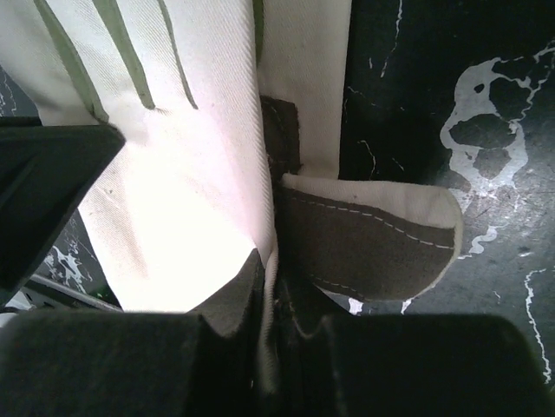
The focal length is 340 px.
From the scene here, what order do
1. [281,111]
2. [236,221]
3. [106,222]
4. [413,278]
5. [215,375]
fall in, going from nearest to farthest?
[215,375], [413,278], [281,111], [236,221], [106,222]

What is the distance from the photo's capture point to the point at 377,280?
10.7cm

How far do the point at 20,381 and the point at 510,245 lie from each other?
0.139 m

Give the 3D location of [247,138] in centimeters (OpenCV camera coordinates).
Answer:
(-1.1, -2.6, 11.9)

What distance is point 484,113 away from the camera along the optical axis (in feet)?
0.339

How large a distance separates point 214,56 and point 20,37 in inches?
3.75

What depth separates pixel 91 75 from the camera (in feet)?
0.484

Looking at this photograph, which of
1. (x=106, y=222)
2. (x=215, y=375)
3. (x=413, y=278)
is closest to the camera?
(x=215, y=375)

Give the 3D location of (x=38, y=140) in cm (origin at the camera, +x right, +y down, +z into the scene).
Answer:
(-9.2, -2.8, 13.0)

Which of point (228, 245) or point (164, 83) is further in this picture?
point (228, 245)

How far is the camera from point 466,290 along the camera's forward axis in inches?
5.40

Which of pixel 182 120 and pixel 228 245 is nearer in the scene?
pixel 182 120

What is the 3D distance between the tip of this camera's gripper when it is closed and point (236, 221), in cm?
2.3

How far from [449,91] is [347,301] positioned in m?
0.107

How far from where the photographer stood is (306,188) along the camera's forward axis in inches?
4.61

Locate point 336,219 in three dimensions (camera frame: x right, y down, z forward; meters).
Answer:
(0.019, 0.002, 0.110)

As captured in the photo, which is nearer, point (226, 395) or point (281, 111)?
point (226, 395)

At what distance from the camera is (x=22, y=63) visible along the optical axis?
14.8 centimetres

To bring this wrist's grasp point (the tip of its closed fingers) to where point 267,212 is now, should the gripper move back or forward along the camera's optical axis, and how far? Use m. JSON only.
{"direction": "back", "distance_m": 0.027}

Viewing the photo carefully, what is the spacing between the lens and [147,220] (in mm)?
182

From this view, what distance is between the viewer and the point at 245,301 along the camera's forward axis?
8.7 cm

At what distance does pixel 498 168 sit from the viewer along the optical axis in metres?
0.110

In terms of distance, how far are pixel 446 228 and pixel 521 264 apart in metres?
0.058

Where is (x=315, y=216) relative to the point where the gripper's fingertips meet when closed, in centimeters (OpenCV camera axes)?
(1.5, -1.8, -3.3)

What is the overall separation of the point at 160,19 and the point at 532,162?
0.132 meters

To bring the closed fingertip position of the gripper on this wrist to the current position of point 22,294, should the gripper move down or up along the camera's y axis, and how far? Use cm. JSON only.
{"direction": "down", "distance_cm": 7.1}
